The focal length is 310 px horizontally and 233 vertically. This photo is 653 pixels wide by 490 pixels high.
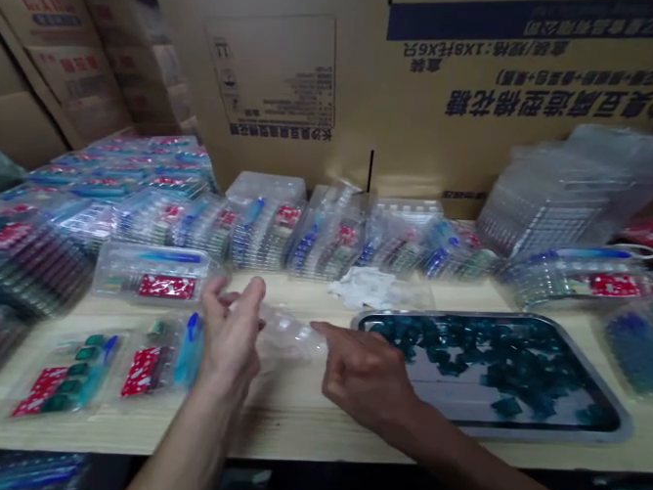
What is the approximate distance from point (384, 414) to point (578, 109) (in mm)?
711

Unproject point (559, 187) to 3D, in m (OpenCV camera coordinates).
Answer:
(0.343, -0.110, 0.462)

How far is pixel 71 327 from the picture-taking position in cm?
50.1

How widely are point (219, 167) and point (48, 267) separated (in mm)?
466

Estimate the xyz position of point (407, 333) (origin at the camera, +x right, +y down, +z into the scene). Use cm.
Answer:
(12.0, 17.5, 45.9)

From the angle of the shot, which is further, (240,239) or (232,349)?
(240,239)

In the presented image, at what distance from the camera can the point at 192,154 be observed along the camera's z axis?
2.993 ft

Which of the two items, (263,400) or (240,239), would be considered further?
(240,239)

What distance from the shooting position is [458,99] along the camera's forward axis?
56.4cm

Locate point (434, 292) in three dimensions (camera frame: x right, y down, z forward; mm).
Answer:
(189, 112, 541)

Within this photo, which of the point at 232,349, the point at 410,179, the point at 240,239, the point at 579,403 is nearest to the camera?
the point at 232,349

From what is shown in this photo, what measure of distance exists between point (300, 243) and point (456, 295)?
293 mm

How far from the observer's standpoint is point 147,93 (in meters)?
1.849

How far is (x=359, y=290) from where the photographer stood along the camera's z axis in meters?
0.505

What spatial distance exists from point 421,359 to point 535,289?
8.65 inches

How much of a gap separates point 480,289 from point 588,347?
0.175 m

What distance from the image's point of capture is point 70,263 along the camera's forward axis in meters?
0.553

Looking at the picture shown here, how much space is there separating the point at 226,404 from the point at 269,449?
0.140 m

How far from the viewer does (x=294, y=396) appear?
39.9 centimetres

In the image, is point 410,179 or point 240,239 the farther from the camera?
point 410,179

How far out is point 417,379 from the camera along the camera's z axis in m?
0.408

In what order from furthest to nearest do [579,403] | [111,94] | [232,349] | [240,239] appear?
[111,94], [240,239], [579,403], [232,349]

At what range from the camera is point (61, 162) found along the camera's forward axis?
2.883 ft
